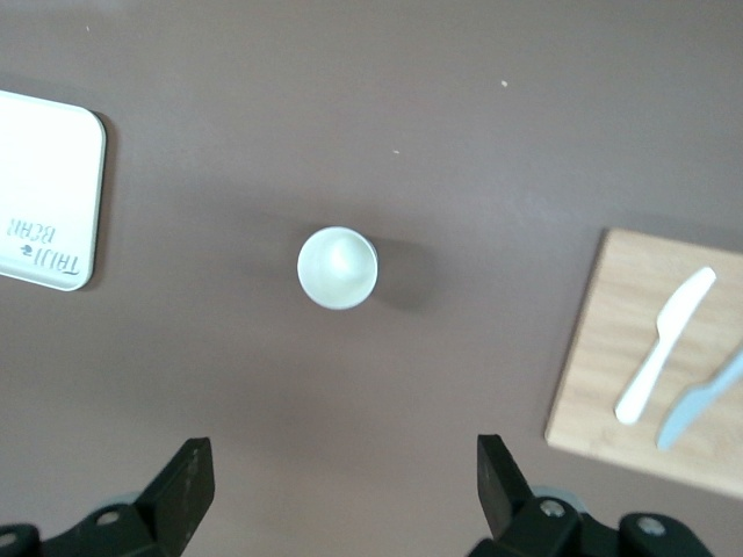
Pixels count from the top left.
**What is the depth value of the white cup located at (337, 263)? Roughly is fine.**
18 inches

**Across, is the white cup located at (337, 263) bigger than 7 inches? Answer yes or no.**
no

